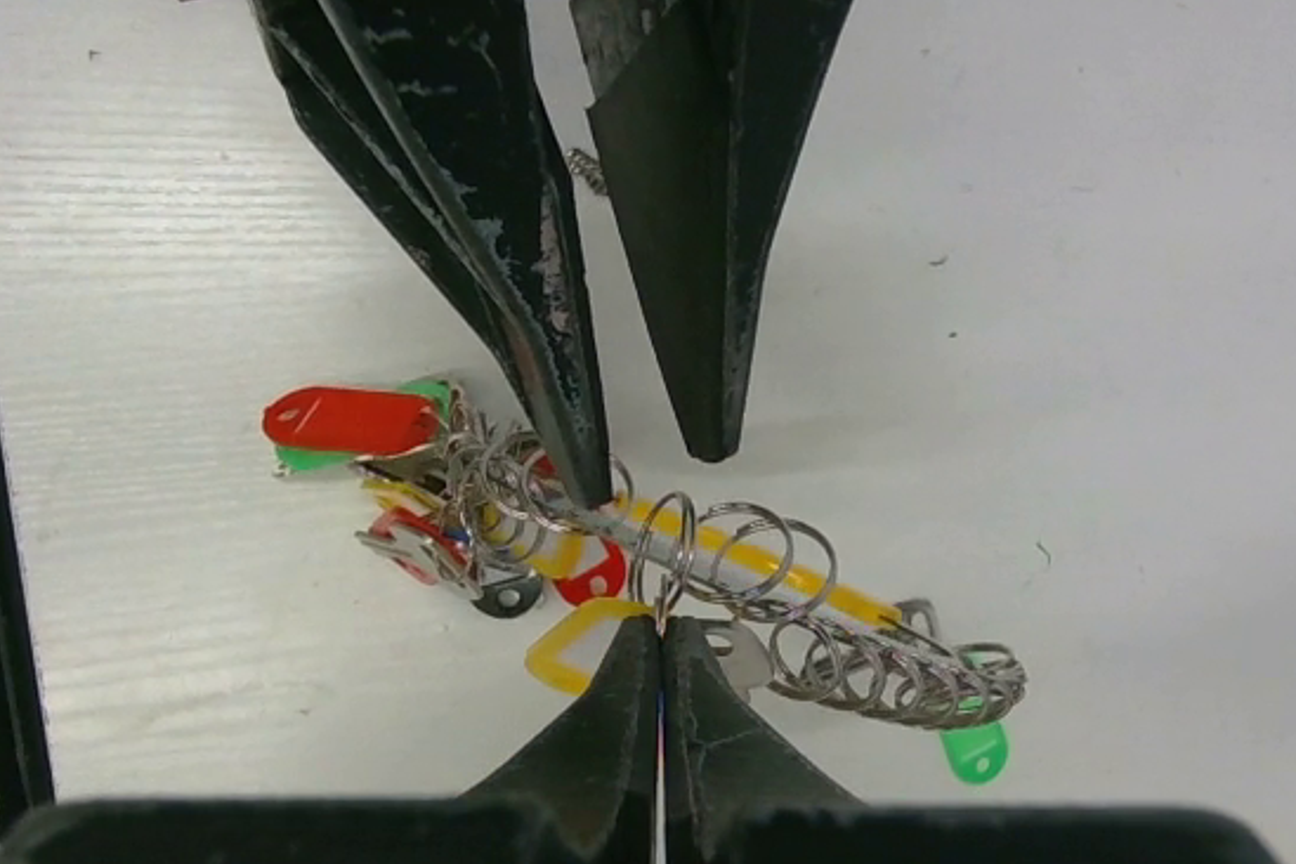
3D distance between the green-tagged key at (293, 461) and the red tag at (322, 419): 1.4 cm
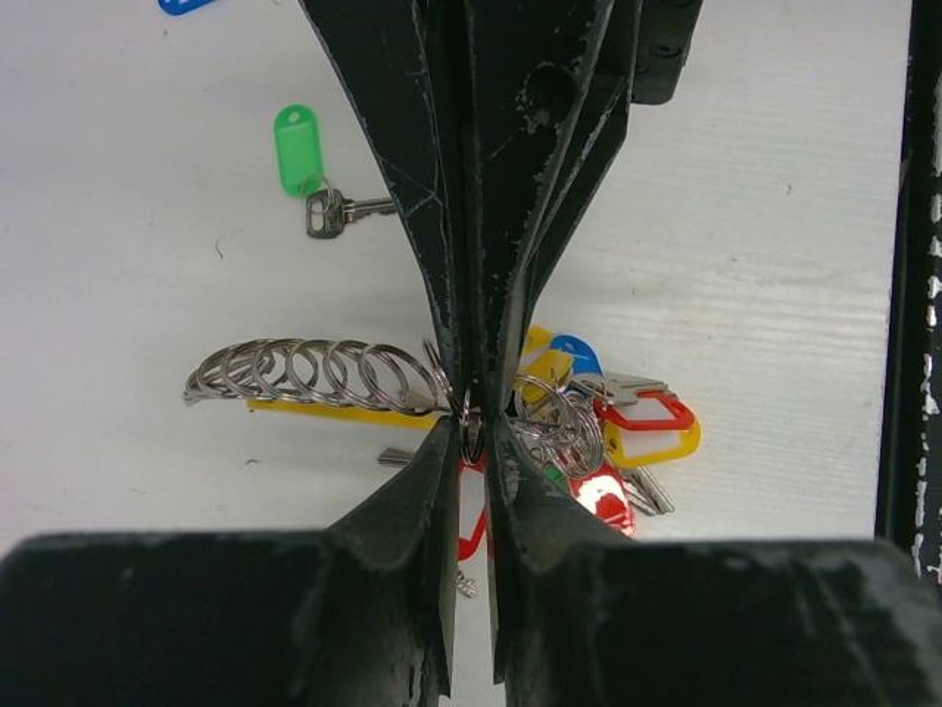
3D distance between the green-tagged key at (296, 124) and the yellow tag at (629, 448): 21.8 cm
